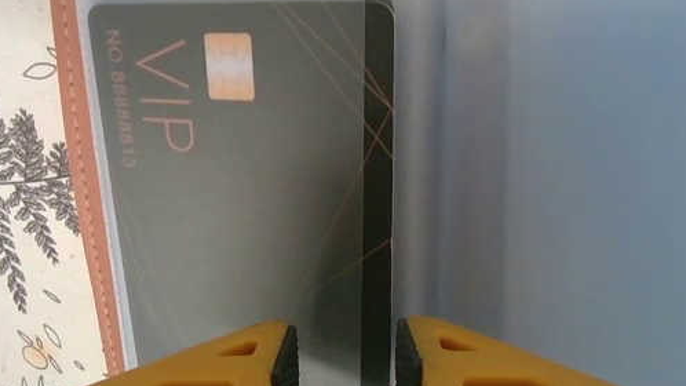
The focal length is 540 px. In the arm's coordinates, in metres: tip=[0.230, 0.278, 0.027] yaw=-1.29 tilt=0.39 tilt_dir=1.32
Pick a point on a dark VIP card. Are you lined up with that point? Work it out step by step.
Dark VIP card: pixel (247, 113)
Going straight down, the gripper lands at: (354, 333)
Gap right in the picture ≈ -0.018 m
Gap up in the picture ≈ 0.039 m
Picture right, in the arm's axes = (cos(yaw), sin(yaw)) = (cos(-1.29), sin(-1.29)) = (0.277, -0.961)
Picture up, in the arm's axes = (-sin(yaw), cos(yaw)) = (0.961, 0.277)
Move = gap right × picture right + gap up × picture up = -0.018 × (0.277, -0.961) + 0.039 × (0.961, 0.277) = (0.032, 0.028) m
Goal = tip + move = (0.230, 0.278) + (0.032, 0.028) = (0.262, 0.306) m
Distance to move = √(0.032² + 0.028²) = 0.043 m
Lined up (within 0.02 m)? 0.043 ≥ 0.02, so no
